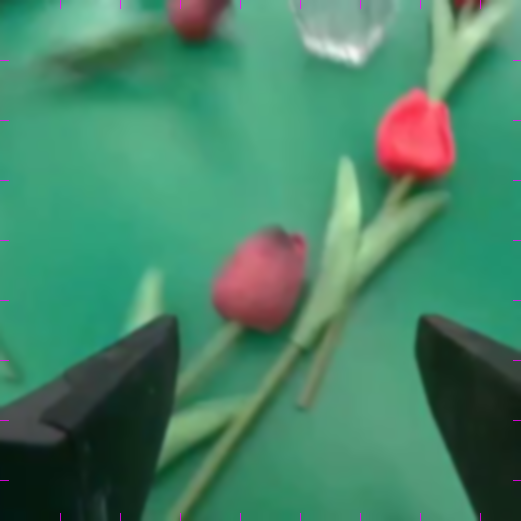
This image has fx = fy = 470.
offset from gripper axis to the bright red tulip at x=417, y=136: 6.7 cm right and 3.1 cm up
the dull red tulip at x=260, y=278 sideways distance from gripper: 0.8 cm left
